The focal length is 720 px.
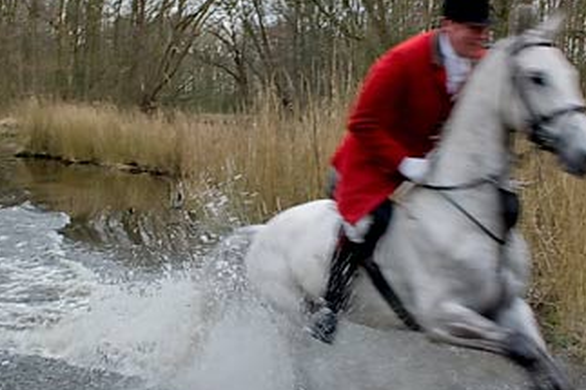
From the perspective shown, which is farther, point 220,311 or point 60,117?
point 60,117

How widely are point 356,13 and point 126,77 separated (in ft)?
36.5

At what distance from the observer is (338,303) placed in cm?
381

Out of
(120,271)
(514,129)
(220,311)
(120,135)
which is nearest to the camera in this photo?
(514,129)

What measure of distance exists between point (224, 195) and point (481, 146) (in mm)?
6731

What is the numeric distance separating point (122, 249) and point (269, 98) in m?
2.76

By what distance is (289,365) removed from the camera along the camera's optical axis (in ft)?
16.0

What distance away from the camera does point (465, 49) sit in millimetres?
3460

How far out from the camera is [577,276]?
19.5 ft

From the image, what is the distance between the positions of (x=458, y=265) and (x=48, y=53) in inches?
1136

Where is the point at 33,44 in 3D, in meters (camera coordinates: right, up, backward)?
(-10.76, 6.25, -30.03)

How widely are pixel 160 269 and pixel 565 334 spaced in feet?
14.0

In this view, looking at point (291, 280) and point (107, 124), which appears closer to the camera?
point (291, 280)

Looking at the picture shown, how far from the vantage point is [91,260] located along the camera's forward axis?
328 inches

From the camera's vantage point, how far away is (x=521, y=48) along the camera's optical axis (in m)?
3.04

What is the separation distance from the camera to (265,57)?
78.8ft

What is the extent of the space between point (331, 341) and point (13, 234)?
264 inches

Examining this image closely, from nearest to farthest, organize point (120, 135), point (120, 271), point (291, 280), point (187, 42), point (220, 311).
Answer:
point (291, 280) → point (220, 311) → point (120, 271) → point (120, 135) → point (187, 42)

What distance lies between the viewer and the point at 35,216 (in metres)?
10.9

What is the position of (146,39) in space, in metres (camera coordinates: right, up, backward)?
(-5.20, 5.52, -25.58)

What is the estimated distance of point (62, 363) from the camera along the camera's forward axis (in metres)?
5.13

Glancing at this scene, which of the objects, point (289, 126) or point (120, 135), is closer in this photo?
point (289, 126)

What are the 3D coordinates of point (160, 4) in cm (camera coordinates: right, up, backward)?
(-471, 678, -2572)
